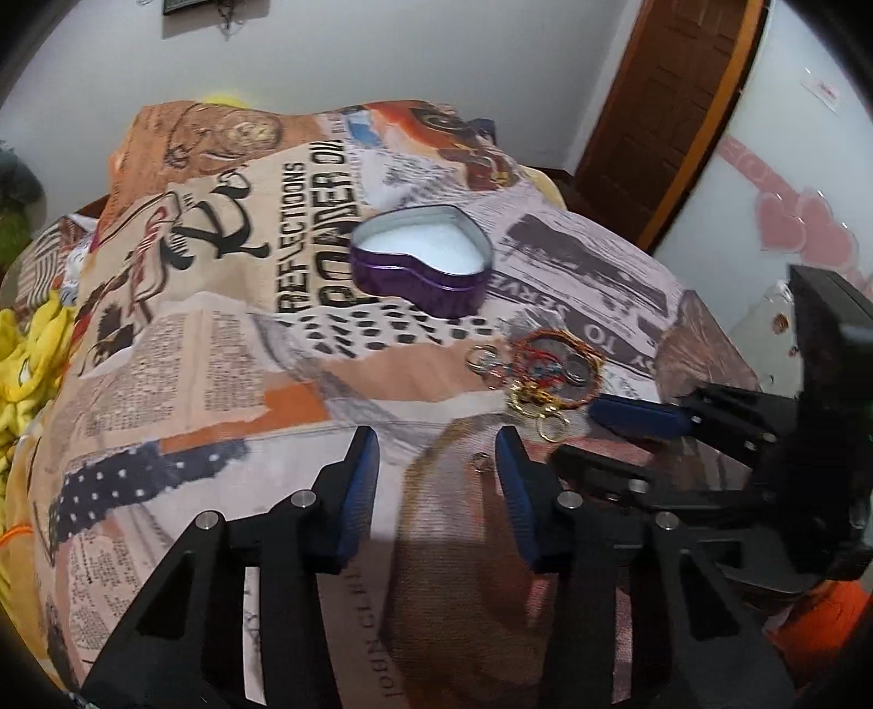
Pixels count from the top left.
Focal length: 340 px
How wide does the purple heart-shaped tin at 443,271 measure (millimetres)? 94 mm.
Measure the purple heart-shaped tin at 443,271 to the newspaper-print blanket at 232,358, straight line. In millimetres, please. 127 mm.
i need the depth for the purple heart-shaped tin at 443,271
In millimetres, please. 197 mm.
